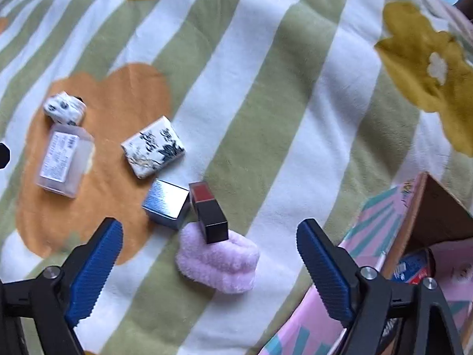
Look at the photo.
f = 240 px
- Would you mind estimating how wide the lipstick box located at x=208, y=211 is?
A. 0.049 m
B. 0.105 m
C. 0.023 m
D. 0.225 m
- C. 0.023 m
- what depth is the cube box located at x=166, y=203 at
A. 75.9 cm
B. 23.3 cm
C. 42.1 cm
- B. 23.3 cm
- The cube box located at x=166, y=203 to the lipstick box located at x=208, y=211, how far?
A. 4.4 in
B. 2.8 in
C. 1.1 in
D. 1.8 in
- D. 1.8 in
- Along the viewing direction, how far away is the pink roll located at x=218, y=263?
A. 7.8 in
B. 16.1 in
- A. 7.8 in
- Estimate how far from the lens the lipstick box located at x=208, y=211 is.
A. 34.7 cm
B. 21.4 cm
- B. 21.4 cm
